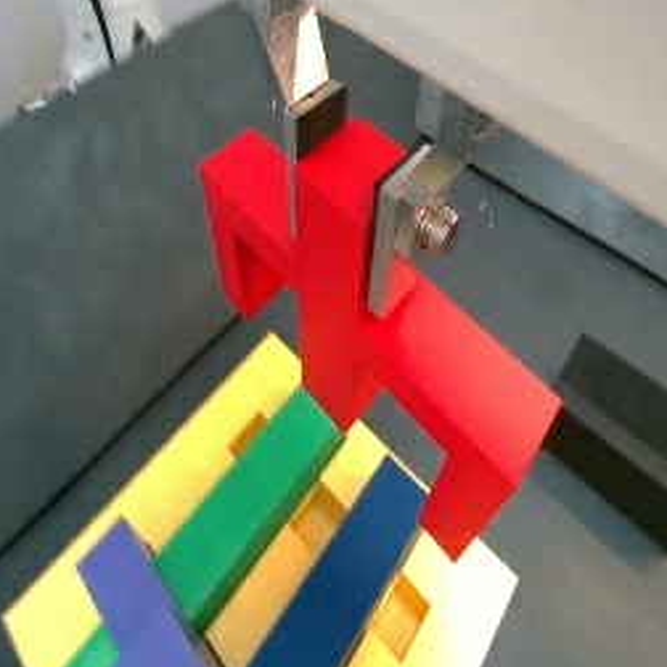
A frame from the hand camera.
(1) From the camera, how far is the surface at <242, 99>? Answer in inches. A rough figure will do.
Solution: 17
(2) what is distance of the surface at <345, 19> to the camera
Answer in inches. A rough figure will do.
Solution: 3
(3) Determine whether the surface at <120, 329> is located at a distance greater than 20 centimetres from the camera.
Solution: yes
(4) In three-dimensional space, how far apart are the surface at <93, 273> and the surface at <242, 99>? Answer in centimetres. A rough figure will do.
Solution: 20
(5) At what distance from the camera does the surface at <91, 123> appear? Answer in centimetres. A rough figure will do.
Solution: 35
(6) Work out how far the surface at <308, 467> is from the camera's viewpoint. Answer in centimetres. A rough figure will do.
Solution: 27
